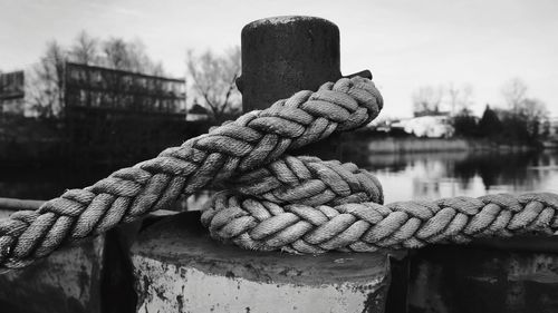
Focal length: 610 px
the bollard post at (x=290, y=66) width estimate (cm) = 17
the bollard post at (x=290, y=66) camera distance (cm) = 95
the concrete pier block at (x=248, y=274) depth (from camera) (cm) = 92
